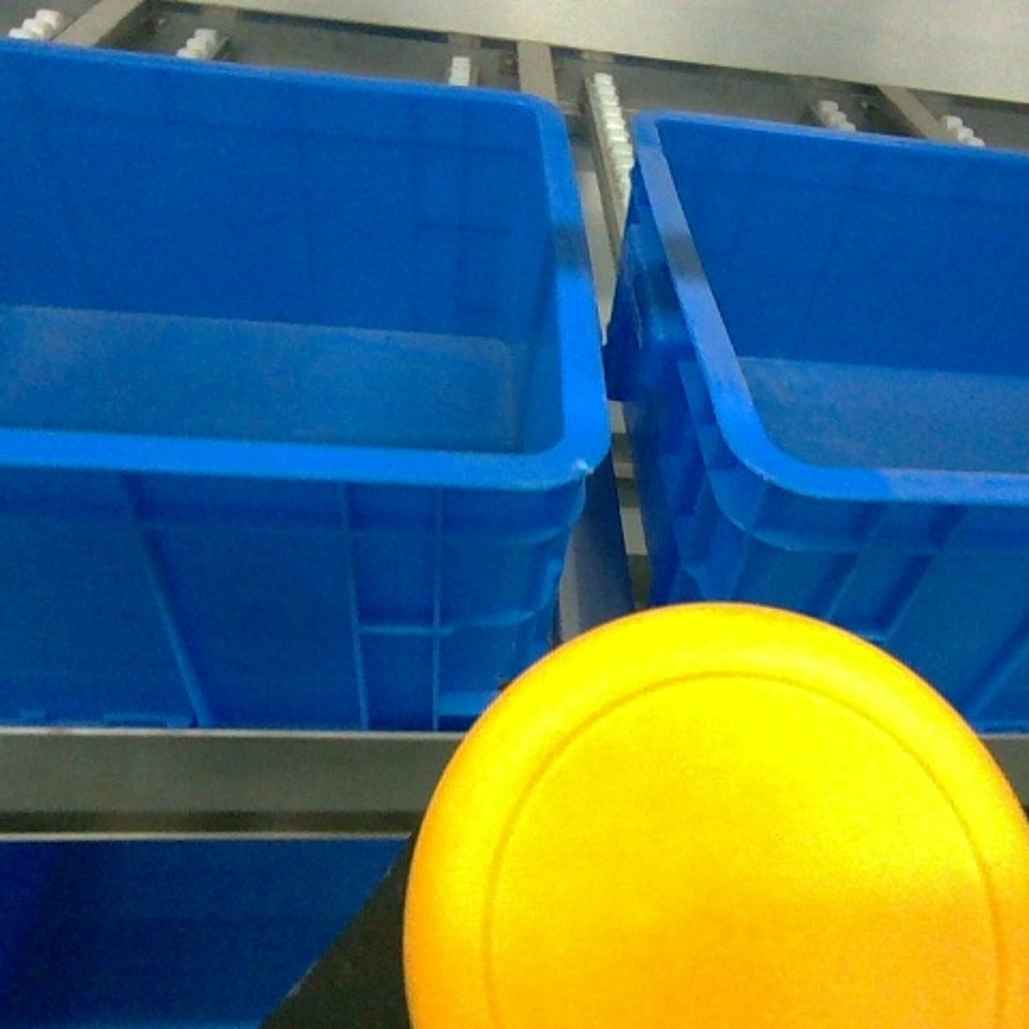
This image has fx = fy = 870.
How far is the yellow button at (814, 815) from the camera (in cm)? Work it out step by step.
Physical span ≈ 5.6 cm
Edges: (425, 815), (1025, 815)
Apparent span = 1025 - 425 = 600 px
Distance from the camera = focal length * physical span / apparent span = 870 * 5.6 / 600 = 8.1 cm
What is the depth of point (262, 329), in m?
0.547
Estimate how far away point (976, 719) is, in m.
0.385
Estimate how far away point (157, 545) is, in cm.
26.5
